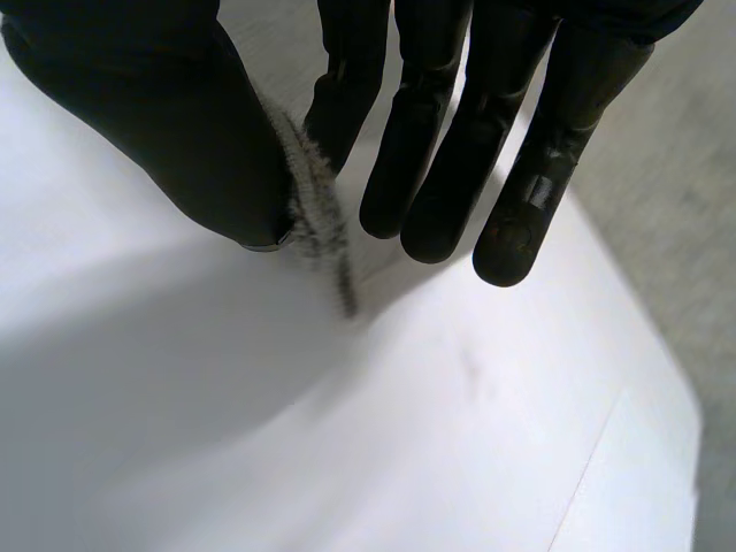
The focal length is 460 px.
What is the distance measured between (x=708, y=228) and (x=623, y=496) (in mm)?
337

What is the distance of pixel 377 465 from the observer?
0.21 metres

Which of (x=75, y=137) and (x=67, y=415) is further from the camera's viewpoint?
(x=75, y=137)

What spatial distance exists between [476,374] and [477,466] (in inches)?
2.20

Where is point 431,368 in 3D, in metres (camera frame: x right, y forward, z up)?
(0.039, 0.262, -0.056)

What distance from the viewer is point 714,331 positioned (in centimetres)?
53.0

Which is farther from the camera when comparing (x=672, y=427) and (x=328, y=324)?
(x=672, y=427)

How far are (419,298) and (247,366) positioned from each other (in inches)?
4.94

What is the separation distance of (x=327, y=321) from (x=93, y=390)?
10.6cm

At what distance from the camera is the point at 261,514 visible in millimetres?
169

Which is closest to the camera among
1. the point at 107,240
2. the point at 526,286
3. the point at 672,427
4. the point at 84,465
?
the point at 84,465

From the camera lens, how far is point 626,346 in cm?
47.3

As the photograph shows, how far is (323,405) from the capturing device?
0.677 feet

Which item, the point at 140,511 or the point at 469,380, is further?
the point at 469,380

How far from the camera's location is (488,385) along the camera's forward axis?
0.945 feet

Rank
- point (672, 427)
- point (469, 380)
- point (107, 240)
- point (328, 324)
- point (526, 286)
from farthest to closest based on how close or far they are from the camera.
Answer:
1. point (672, 427)
2. point (526, 286)
3. point (469, 380)
4. point (328, 324)
5. point (107, 240)

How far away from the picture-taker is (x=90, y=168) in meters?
0.18

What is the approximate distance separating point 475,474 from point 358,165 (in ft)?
0.66

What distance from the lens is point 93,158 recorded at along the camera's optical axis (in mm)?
187

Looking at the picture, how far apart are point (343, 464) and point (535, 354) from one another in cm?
20.0

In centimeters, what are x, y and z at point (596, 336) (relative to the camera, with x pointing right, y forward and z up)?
(22.3, 43.2, -6.1)

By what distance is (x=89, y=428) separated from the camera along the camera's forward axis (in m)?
0.15

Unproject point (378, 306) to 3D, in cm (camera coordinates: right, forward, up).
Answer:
(0.8, 25.6, -1.9)
